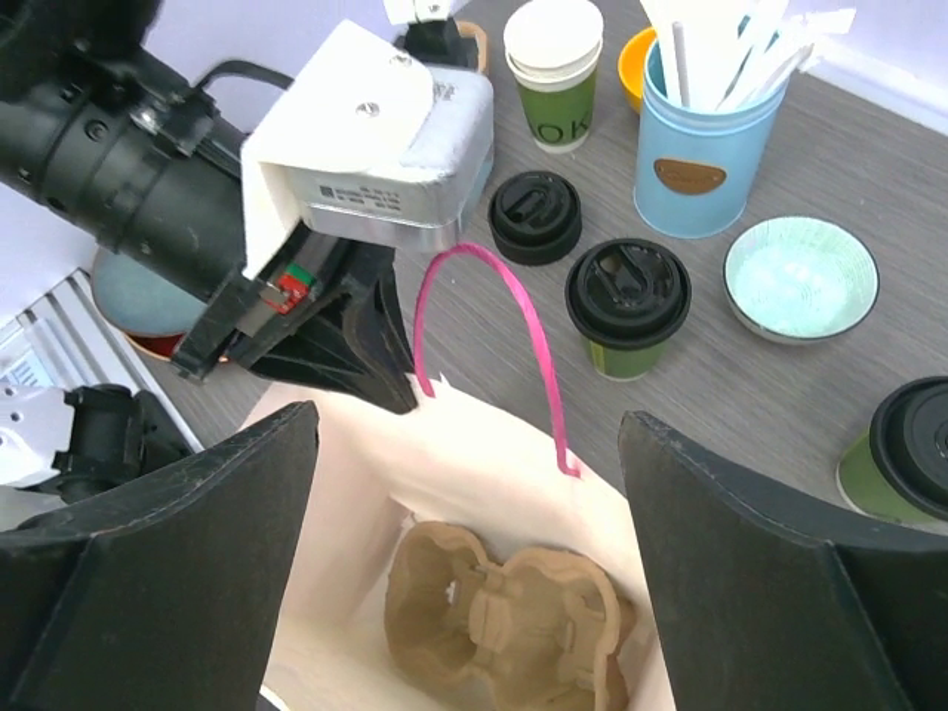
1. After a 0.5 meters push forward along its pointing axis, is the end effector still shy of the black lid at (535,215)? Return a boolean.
False
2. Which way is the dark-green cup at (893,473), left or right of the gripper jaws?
Right.
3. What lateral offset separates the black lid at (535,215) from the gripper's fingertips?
Right 2.2 inches.
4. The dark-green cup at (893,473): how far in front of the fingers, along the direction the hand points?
3.3 inches.
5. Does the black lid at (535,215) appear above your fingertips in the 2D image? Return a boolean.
True.
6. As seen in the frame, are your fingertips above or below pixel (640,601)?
Above.
